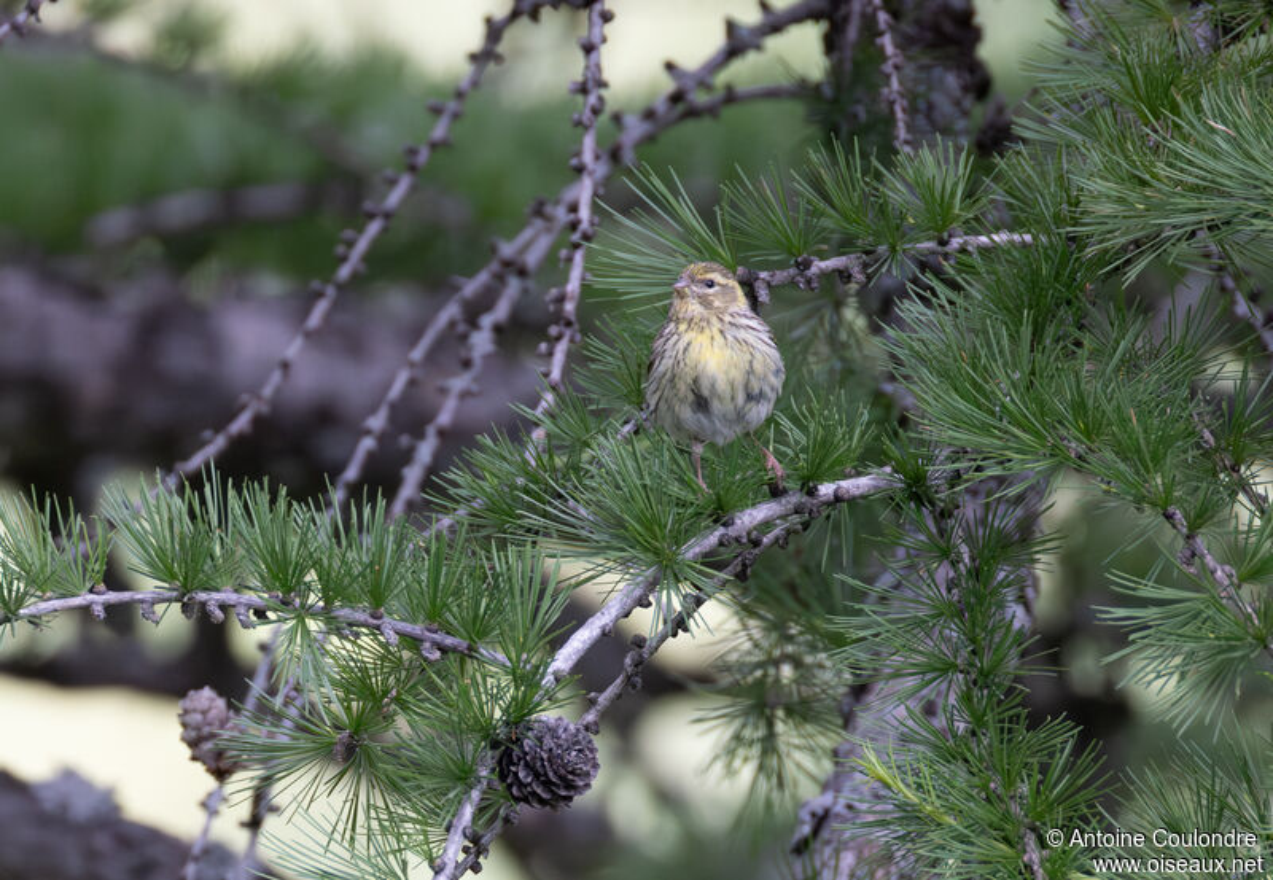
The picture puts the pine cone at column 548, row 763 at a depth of 54.2 centimetres.
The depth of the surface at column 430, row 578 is 56.6 centimetres.
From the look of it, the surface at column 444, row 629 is 57.3 centimetres from the camera.
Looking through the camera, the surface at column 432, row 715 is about 56.6 centimetres away.
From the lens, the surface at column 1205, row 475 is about 58.6 centimetres away.
